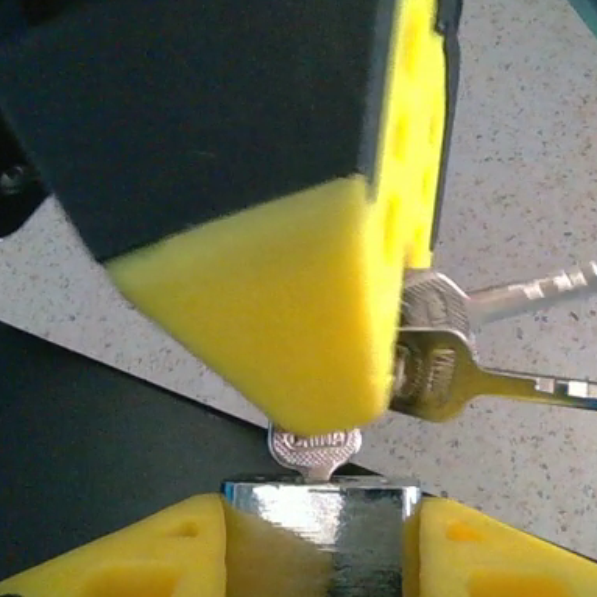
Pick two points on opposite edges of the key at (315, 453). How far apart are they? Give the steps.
Physical size: about 1.3 cm
Edge pixels: (269, 452), (352, 455)
Size in pixels = sqrt((352 - 269)^2 + (455 - 452)^2) = 83 px
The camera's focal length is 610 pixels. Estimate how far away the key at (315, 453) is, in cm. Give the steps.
Distance from the camera = focal length * physical size / size in pixels = 610 * 1.3 / 83 = 9.6 cm
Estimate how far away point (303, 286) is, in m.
0.066
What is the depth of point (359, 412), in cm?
8.3
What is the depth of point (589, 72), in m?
0.369
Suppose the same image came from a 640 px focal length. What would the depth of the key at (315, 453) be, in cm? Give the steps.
Distance from the camera = focal length * physical size / size in pixels = 640 * 1.3 / 83 = 10.0 cm
